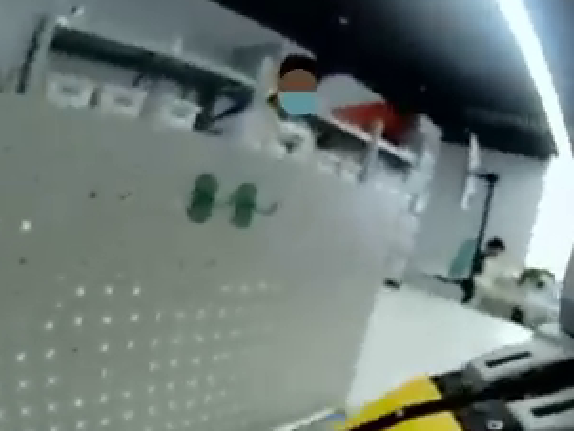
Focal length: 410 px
> Which is at a greater distance from the camera, the surface at (502,422) or the surface at (258,84)?
Probably the surface at (258,84).
> Which is at a greater distance from the camera, the surface at (464,260) or the surface at (372,88)?
Probably the surface at (372,88).
> Which is at a greater distance from the camera, the surface at (515,168) or the surface at (431,300)?
Probably the surface at (515,168).
